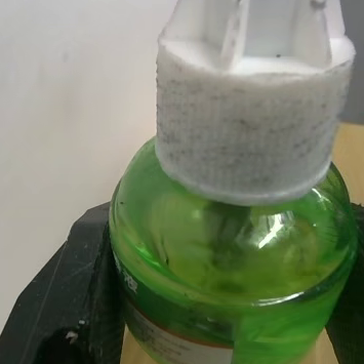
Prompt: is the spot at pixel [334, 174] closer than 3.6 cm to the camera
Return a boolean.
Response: false

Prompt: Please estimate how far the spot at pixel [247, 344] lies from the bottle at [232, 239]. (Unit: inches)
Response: roughly 0.7 in

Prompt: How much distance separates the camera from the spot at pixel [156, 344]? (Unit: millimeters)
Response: roughly 71 mm

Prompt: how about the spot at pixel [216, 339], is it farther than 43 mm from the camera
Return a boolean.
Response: true

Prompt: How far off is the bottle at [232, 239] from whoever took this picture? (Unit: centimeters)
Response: roughly 6.0 cm

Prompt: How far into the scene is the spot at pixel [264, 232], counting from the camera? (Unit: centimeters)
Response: roughly 6.0 cm

